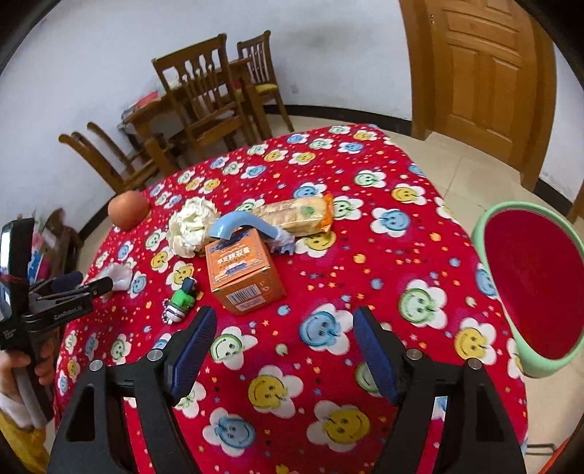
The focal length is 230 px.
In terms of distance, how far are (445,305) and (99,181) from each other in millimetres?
2651

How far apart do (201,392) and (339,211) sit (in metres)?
0.204

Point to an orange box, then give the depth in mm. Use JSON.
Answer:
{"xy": [242, 272], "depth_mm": 144}

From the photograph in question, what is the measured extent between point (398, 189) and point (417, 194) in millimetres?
23

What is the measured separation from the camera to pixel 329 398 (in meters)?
0.118

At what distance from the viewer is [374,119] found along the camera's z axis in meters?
1.425

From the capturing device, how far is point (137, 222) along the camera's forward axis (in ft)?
1.071

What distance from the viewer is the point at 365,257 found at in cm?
17.8

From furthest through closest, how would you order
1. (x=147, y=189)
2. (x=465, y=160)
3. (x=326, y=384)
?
(x=465, y=160)
(x=147, y=189)
(x=326, y=384)

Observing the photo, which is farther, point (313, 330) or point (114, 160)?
point (114, 160)

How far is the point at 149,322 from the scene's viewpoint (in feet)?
0.636

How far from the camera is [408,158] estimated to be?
0.253 m

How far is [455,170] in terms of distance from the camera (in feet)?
3.295

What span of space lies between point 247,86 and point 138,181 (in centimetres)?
87.5

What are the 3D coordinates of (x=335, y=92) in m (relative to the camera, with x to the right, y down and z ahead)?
(0.392, -1.284, 1.478)

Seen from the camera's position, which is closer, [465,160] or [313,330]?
[313,330]

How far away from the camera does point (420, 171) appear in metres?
0.229

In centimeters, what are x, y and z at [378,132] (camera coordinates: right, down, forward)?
(15.1, -19.2, 31.3)

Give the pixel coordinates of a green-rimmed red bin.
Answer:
(531, 280)
